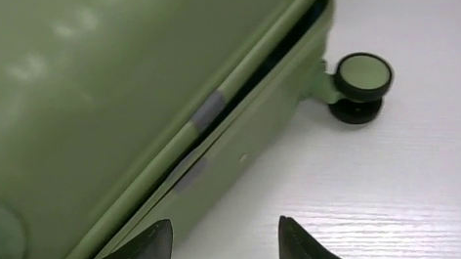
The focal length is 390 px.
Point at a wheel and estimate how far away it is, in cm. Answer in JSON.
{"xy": [363, 76], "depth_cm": 36.5}
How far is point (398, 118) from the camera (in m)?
0.397
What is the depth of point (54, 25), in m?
0.178
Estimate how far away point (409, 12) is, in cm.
45.0
